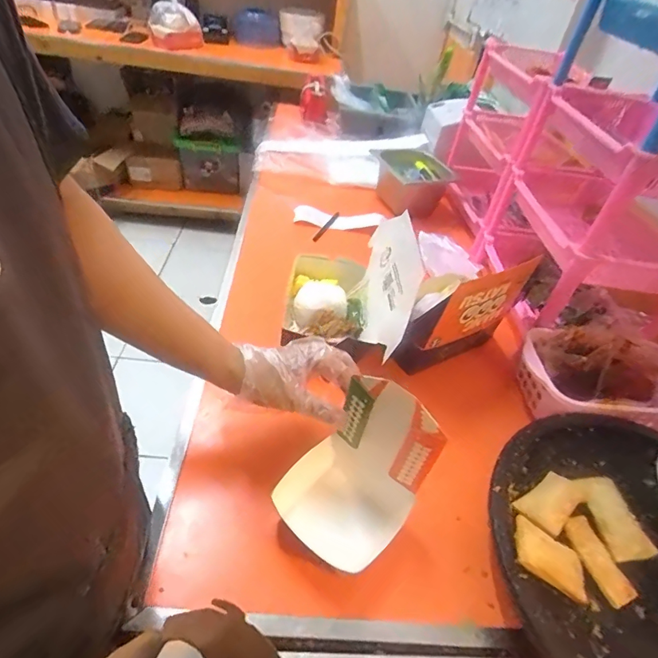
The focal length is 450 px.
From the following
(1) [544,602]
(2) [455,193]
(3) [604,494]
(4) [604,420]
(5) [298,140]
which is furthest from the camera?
(5) [298,140]

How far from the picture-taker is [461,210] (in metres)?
1.011

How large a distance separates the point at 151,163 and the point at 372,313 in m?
2.040

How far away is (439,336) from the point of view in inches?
23.98

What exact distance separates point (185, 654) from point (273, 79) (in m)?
2.138

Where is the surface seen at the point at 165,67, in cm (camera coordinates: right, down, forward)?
(-76.3, -121.6, 207.4)

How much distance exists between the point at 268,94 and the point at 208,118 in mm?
340

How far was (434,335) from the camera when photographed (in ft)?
1.986

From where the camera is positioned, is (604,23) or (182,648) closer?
(182,648)

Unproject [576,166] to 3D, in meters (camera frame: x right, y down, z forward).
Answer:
(0.445, -0.292, 0.809)

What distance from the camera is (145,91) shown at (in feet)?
7.123

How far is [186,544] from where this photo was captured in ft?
1.676

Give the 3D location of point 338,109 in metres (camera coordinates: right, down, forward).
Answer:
(0.027, -0.642, 1.310)

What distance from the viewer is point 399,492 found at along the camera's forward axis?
489mm

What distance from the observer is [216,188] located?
2244 millimetres

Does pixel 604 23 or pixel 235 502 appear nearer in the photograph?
pixel 235 502

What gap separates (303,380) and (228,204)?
193.7 centimetres

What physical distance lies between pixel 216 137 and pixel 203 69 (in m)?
0.306

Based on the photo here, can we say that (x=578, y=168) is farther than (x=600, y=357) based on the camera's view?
Yes

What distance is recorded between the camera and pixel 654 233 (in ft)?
2.473

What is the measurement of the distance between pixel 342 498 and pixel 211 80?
2146 mm

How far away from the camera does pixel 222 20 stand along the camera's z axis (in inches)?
77.20

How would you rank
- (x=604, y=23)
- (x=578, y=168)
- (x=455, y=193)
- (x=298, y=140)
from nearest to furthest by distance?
(x=604, y=23) → (x=578, y=168) → (x=455, y=193) → (x=298, y=140)
